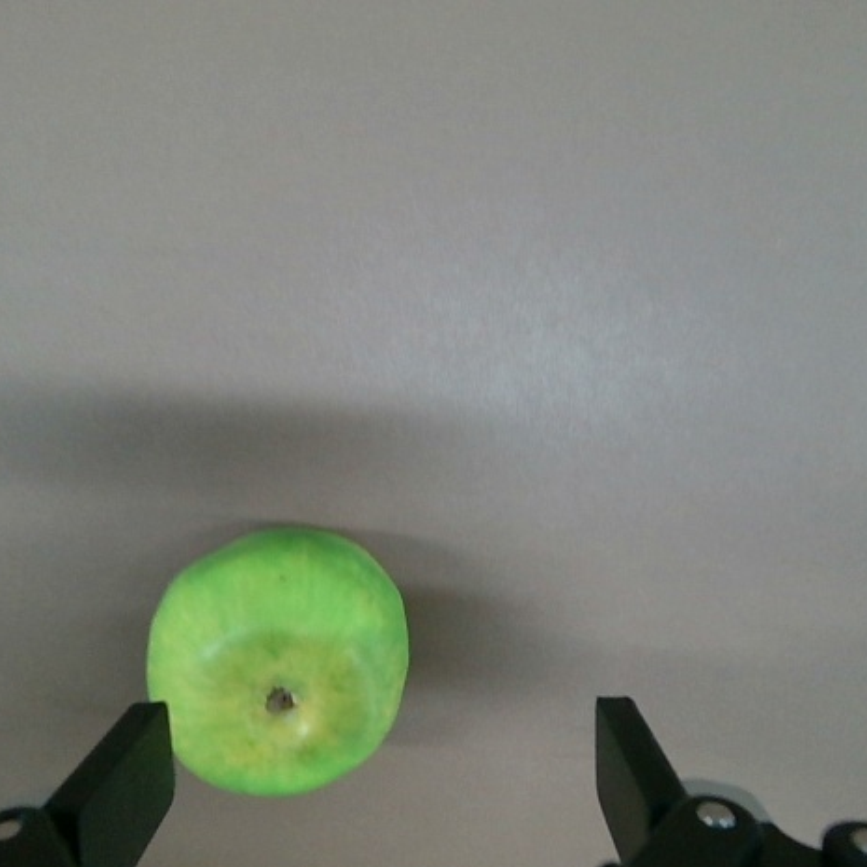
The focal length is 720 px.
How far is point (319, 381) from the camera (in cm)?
24.9
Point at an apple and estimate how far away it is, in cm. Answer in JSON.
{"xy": [280, 647], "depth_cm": 19.5}
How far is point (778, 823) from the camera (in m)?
0.271
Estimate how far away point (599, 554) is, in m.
0.258
